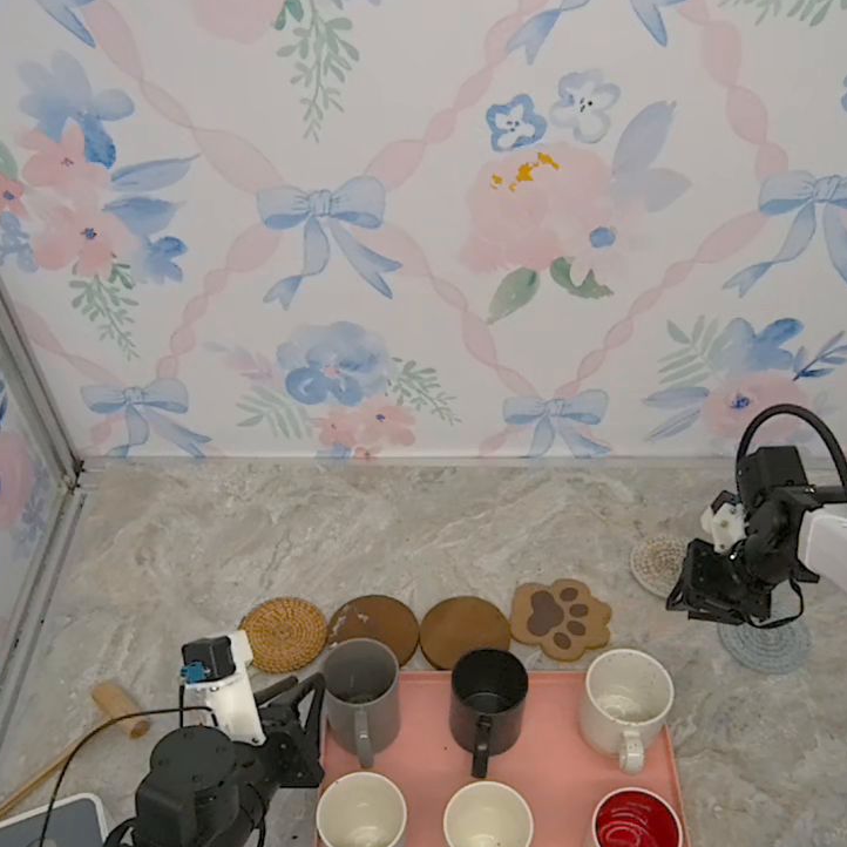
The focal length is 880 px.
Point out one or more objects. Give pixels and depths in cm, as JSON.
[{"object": "plain brown wooden coaster", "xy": [451, 628], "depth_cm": 105.0}, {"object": "cork paw print coaster", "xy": [563, 618], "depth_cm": 106.1}, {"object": "woven rattan round coaster", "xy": [283, 636], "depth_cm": 104.2}, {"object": "brown wooden coaster white streak", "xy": [379, 618], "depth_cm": 105.8}, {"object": "grey ceramic mug", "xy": [361, 676], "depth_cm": 90.3}, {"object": "cream ceramic mug", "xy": [488, 827], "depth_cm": 88.4}]
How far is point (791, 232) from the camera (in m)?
1.00
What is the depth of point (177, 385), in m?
1.16
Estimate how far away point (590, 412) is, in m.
1.20
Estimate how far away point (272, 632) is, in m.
1.04
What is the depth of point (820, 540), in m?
0.74
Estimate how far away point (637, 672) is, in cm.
92.4
